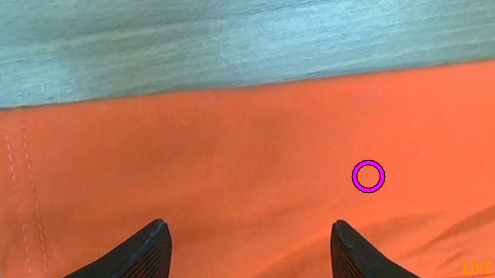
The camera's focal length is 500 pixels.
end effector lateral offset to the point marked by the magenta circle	right by 53 millimetres
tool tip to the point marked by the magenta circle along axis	65 millimetres
